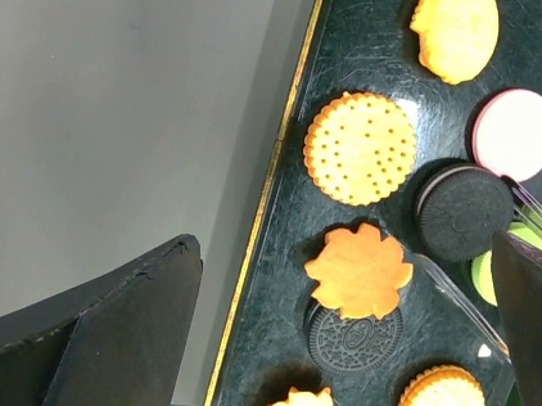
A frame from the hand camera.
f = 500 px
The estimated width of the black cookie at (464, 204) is 1.8 inches.
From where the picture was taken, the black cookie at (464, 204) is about 8.9 inches away.
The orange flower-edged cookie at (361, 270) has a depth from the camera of 8.6 inches.
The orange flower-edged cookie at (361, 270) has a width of 1.5 inches.
